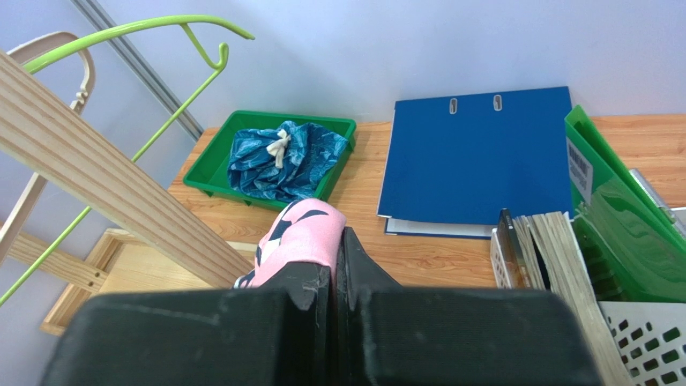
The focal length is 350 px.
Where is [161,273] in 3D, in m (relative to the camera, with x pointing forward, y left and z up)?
(0.747, 0.385, -0.177)

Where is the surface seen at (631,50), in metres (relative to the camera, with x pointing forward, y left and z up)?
(0.548, -0.469, 0.226)

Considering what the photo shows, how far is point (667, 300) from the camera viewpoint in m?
0.269

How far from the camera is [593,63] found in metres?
0.578

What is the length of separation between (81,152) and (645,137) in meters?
0.811

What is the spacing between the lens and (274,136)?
700 mm

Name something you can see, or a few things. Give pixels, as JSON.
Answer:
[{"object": "pink cloth", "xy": [299, 235]}]

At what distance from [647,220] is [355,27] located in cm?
54.2

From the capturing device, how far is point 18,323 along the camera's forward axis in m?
0.674

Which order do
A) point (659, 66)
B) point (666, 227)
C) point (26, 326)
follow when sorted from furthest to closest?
point (26, 326) → point (659, 66) → point (666, 227)

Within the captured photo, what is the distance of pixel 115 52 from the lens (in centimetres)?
81.4

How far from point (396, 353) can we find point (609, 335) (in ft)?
1.395

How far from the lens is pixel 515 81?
0.639 meters

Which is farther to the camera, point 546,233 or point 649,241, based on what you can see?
point 546,233

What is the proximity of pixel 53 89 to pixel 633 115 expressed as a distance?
1.146 meters

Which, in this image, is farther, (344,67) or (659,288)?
(344,67)

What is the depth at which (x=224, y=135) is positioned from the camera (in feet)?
2.989

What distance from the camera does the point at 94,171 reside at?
0.264m
